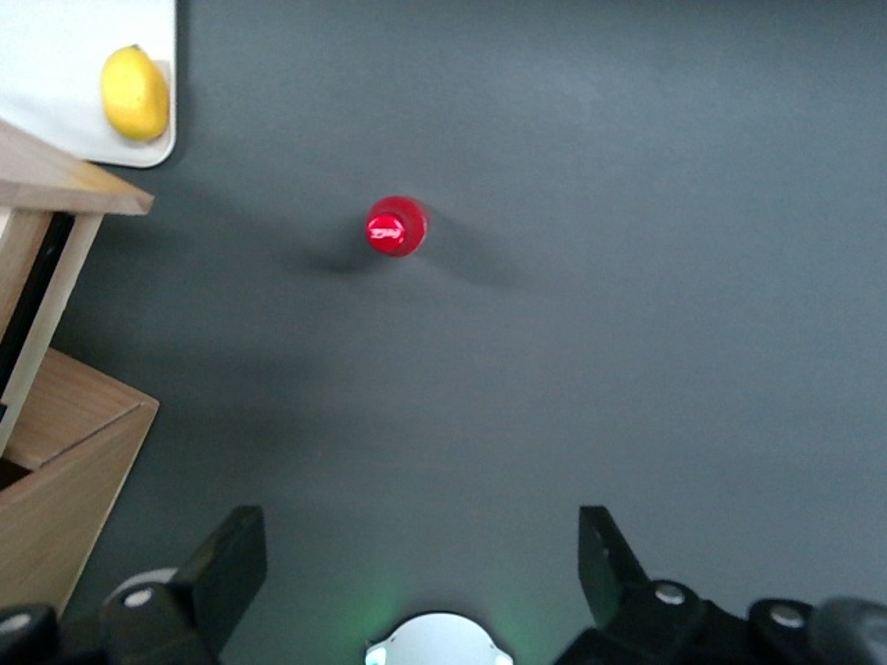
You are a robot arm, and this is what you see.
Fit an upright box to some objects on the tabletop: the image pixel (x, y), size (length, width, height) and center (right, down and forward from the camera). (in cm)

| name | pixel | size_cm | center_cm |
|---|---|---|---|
| red bottle | [395, 226] | [4.2, 4.1, 18.9] | [-3.5, -9.7, 47.3] |

